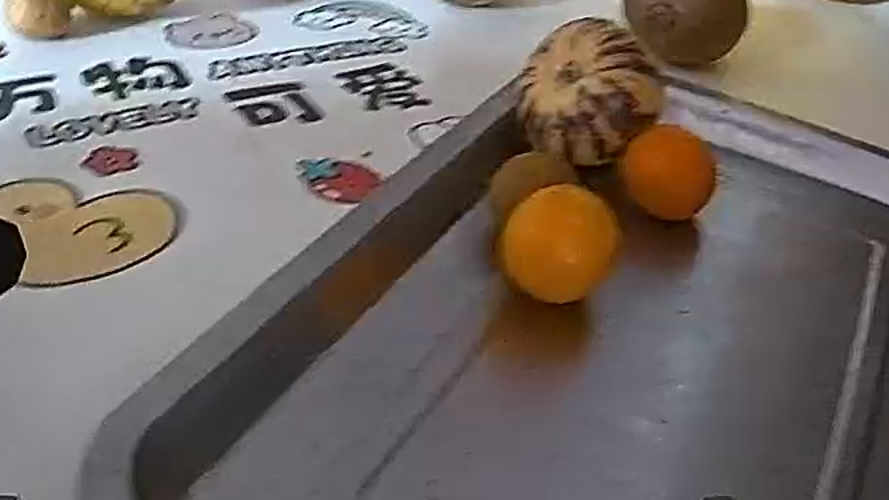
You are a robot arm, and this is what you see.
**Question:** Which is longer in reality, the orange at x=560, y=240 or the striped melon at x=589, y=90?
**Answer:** The striped melon.

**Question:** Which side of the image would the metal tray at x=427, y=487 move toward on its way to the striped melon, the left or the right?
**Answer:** Right.

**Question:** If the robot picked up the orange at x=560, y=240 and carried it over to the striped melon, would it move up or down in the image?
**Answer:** Up.

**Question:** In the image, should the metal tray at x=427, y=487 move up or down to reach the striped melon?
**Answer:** Up.

